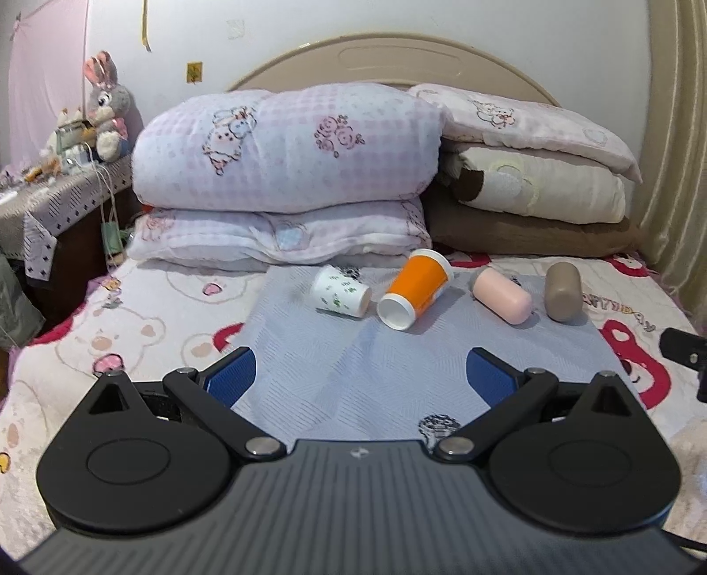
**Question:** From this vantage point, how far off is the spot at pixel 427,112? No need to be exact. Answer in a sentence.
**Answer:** The spot at pixel 427,112 sits about 52 centimetres away.

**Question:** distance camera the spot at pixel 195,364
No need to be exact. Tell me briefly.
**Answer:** 44 centimetres.

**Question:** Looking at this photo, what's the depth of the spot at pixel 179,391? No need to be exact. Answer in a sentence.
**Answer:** The camera is 8 centimetres from the spot at pixel 179,391.

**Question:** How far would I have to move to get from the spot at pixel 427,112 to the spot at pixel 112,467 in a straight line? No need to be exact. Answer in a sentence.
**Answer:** They're about 61 centimetres apart.

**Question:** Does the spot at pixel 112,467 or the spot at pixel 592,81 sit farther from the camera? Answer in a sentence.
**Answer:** The spot at pixel 592,81 is the farther one.

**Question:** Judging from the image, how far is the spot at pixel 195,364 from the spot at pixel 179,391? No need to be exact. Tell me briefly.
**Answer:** 42 centimetres or so.

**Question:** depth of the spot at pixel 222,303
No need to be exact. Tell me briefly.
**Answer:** 57 centimetres from the camera.

